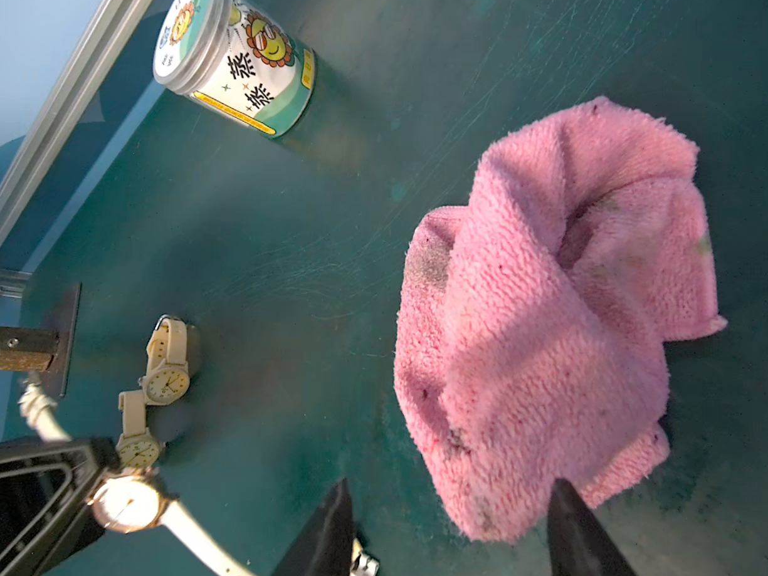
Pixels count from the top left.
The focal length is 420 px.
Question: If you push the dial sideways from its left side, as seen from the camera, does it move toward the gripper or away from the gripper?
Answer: Toward the gripper.

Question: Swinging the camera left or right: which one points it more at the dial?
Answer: Left.

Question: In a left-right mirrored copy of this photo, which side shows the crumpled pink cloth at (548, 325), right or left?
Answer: Left.

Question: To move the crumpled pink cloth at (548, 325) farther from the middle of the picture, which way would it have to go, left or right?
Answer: Right.

